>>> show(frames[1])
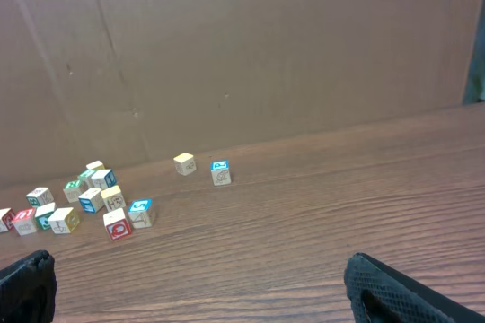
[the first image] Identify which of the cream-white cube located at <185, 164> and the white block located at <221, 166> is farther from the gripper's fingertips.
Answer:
The cream-white cube.
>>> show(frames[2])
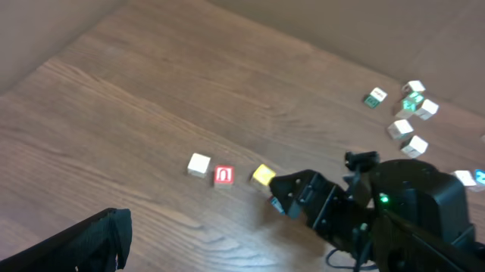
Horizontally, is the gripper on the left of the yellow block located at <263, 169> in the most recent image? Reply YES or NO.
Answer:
YES.
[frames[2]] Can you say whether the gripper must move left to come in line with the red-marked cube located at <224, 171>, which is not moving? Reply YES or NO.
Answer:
YES.
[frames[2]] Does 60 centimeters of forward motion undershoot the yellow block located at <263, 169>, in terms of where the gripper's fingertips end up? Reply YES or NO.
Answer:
NO.
